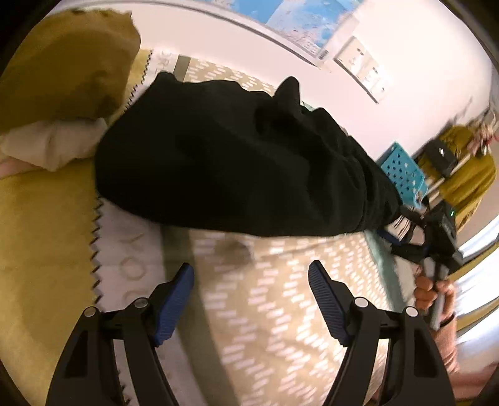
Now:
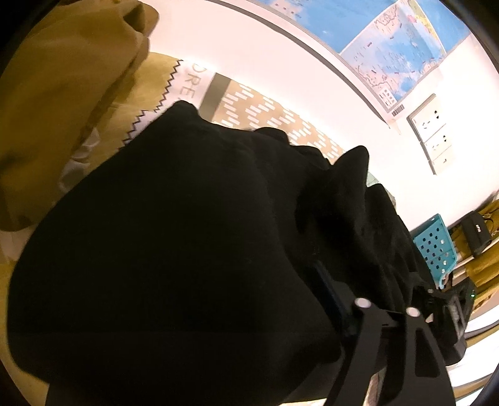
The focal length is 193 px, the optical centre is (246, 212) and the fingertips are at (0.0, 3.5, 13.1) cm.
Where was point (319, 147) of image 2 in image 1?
[265, 91]
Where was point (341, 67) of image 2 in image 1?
[269, 33]
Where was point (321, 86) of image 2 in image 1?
[256, 49]
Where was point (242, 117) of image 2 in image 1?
[203, 80]
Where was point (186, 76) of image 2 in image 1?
[158, 61]
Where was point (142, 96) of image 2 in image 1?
[129, 78]
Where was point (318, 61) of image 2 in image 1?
[250, 32]
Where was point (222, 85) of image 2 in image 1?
[185, 62]
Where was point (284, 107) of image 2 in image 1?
[232, 69]
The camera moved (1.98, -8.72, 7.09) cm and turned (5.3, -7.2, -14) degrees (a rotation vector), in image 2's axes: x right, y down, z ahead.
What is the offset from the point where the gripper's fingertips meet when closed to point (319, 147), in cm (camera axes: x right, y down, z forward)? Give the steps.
Same point in image 1: (265, 91)
Lens distortion: too large to triangulate
Estimated depth ≈ 27.6 cm
Right of the camera ≈ 11.5 cm
Down from the camera ≈ -10.2 cm
Offset = (right, down, depth) − fingertips = (11.5, -10.2, 27.6) − (0.0, 3.5, 13.1) = (11.5, -13.7, 14.5) cm
Is that point where the fingertips would close? no
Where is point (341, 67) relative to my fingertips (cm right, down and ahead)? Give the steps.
Same point in image 1: (269, 33)
Lens distortion: too large to triangulate
Estimated depth ≈ 17.9 cm
Right of the camera ≈ 12.7 cm
Down from the camera ≈ -19.2 cm
Offset = (right, down, depth) − fingertips = (12.7, -19.2, 17.9) − (0.0, 3.5, 13.1) = (12.7, -22.7, 4.8) cm
Is that point where the fingertips would close? no
